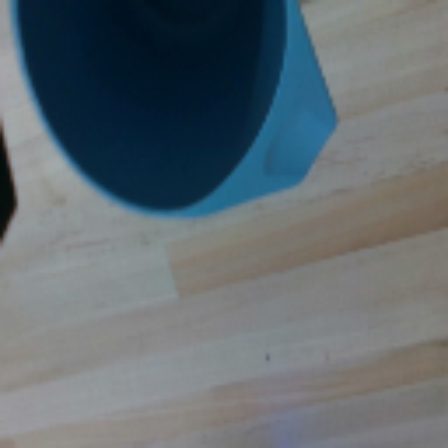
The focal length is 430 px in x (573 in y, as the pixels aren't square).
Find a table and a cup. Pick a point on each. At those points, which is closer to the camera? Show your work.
Table: pixel (264, 334), depth ≈ 30.6 cm
Cup: pixel (159, 96), depth ≈ 17.8 cm
Compare the depths: 17.8 < 30.6
Answer: cup
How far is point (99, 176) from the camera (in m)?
0.136
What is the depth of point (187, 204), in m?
0.138
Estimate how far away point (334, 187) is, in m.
0.252
